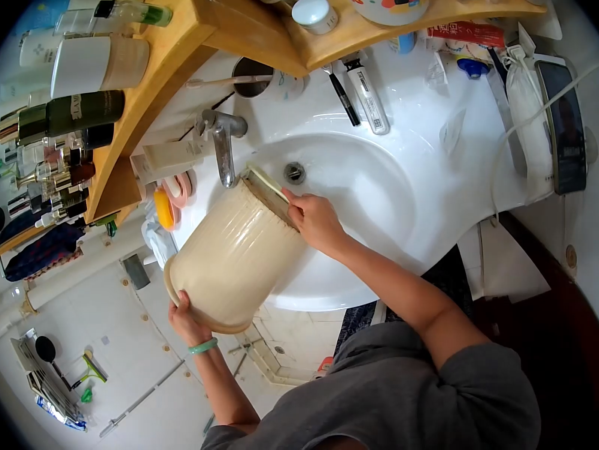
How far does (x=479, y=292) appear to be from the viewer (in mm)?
1092

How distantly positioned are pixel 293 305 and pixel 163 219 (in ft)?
1.554

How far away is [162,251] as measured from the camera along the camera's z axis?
694 millimetres

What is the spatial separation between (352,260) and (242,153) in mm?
309

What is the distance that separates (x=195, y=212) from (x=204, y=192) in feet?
0.268

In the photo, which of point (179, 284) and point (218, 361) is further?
point (179, 284)

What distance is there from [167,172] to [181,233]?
303 millimetres

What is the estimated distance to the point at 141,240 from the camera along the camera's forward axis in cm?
135.4

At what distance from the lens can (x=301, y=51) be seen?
176 millimetres

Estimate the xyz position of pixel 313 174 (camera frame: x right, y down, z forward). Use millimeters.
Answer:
(35, -126, 561)

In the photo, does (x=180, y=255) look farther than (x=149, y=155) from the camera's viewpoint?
Yes

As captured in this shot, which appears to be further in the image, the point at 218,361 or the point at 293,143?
the point at 293,143

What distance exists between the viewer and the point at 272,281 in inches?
18.34

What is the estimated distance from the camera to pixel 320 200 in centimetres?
37.4

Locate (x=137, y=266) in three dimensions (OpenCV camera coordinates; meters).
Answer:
(-1.182, 0.302, 1.346)

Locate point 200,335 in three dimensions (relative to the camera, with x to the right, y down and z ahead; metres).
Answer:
(-0.189, 0.209, 0.368)

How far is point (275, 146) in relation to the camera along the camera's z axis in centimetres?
57.5

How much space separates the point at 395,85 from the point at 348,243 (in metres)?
0.274

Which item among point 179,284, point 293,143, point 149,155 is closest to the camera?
point 149,155

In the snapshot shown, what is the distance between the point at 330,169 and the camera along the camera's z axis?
1.732 ft

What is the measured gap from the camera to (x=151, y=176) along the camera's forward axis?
397 mm

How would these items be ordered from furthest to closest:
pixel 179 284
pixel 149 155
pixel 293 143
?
pixel 293 143, pixel 179 284, pixel 149 155

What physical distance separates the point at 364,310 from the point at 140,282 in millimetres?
1574
